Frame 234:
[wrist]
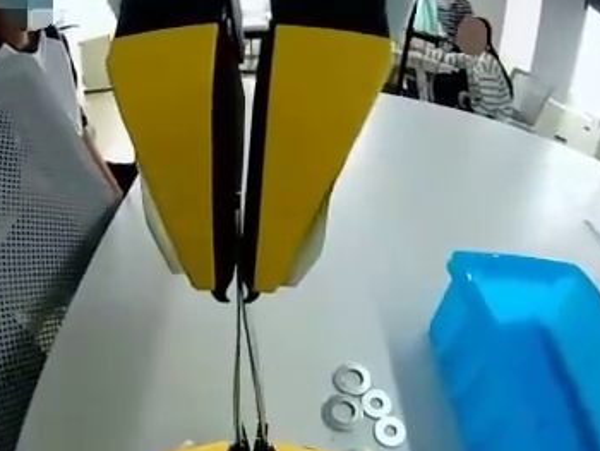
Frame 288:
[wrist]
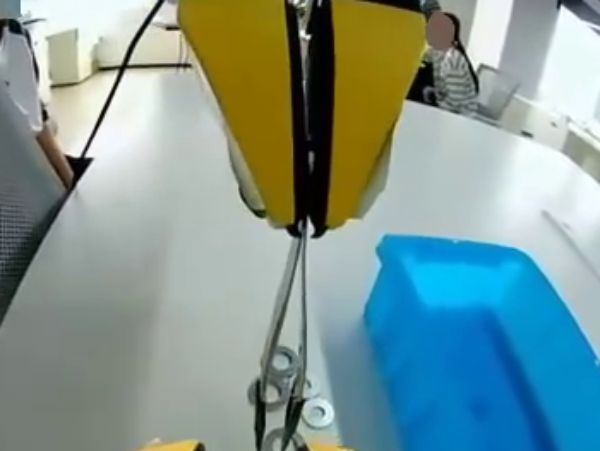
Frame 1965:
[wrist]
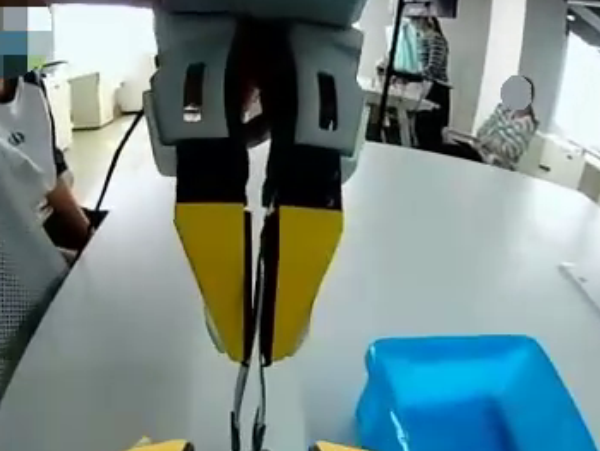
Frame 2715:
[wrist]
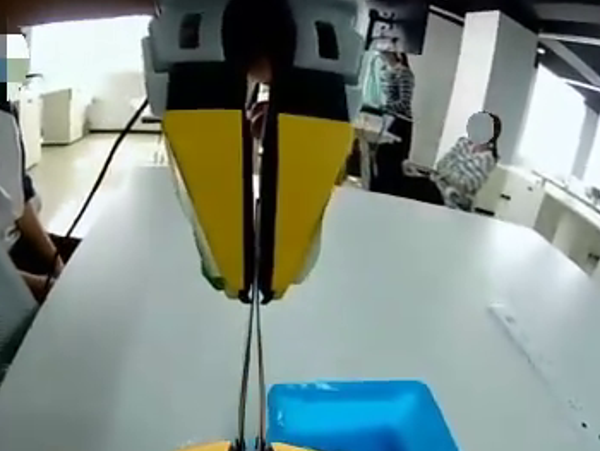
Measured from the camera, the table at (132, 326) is 29.9 cm away.
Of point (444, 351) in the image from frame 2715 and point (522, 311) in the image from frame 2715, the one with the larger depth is point (522, 311) in the image from frame 2715.
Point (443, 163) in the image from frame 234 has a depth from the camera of 44.1 cm.
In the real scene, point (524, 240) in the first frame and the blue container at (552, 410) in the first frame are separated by 19.7 cm, point to point.
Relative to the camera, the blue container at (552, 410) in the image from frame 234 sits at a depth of 15.6 cm.
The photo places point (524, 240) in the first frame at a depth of 31.5 cm.
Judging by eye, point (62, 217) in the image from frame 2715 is 195.3 cm from the camera.
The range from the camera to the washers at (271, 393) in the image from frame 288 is 15.6 cm.
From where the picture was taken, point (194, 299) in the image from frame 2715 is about 35.9 cm away.
